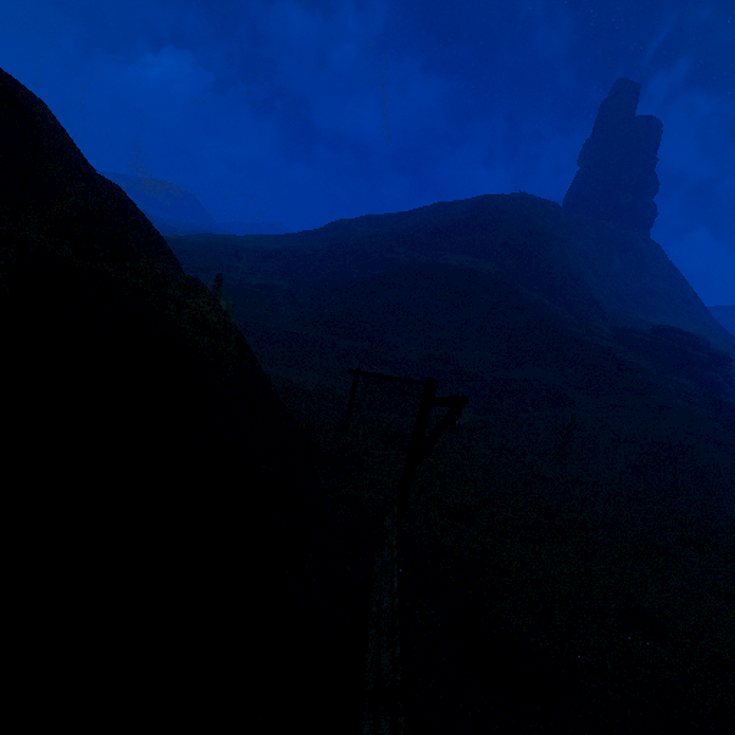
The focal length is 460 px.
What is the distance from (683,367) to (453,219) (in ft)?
94.3

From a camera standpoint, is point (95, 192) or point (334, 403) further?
point (334, 403)

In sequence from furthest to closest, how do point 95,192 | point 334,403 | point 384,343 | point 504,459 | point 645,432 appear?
1. point 384,343
2. point 645,432
3. point 334,403
4. point 504,459
5. point 95,192

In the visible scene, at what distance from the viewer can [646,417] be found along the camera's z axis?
1042 inches

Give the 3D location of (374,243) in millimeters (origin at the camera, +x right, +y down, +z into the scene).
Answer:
(844, -13841, 51920)

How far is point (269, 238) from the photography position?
203 feet

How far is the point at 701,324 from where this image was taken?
71.6 m

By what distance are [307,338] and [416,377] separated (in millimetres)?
8285

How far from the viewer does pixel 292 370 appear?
84.6 ft

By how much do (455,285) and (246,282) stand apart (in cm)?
1919

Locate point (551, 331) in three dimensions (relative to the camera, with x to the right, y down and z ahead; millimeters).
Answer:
(14471, -2823, 35607)

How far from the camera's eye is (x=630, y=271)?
7522cm

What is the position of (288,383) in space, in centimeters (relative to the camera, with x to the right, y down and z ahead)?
(-317, 64, 1869)

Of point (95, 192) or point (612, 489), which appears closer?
point (95, 192)

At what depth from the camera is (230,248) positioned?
170 feet

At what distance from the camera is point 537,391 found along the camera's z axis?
29.3 m

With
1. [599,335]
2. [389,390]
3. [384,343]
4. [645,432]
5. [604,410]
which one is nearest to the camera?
[389,390]

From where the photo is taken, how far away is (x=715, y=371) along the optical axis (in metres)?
42.2

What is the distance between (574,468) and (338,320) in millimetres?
21568

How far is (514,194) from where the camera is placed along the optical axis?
200ft

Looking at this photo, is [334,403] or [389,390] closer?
[389,390]

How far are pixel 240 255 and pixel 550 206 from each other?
42997 mm

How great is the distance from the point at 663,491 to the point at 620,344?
24.1 m
